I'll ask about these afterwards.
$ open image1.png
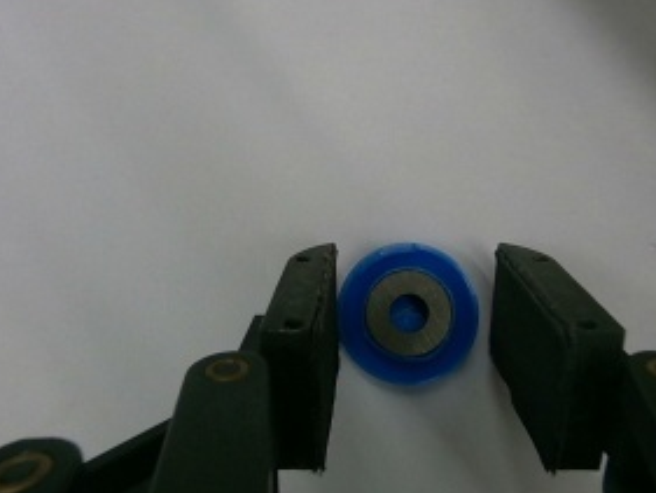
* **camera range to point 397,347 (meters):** 0.087
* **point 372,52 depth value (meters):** 0.121
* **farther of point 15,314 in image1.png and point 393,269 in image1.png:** point 15,314 in image1.png
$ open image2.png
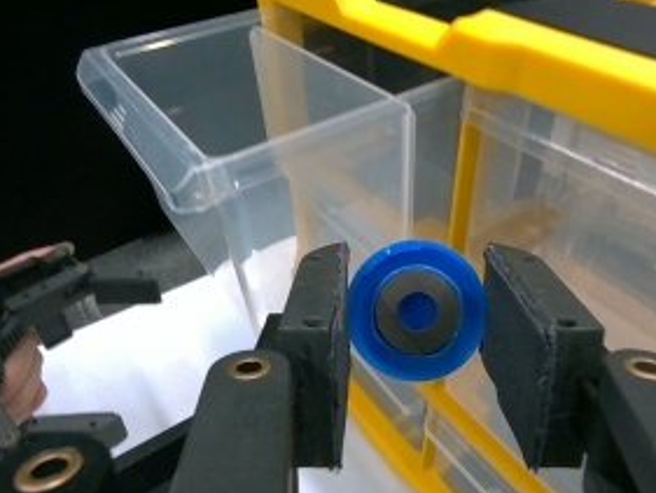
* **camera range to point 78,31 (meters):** 1.149
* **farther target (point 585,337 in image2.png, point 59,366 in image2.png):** point 59,366 in image2.png
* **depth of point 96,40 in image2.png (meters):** 1.179
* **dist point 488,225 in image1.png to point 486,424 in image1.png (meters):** 0.043
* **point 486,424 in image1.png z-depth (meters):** 0.106
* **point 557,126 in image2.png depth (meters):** 0.139
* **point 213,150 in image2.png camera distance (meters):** 0.268
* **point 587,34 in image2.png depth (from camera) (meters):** 0.137
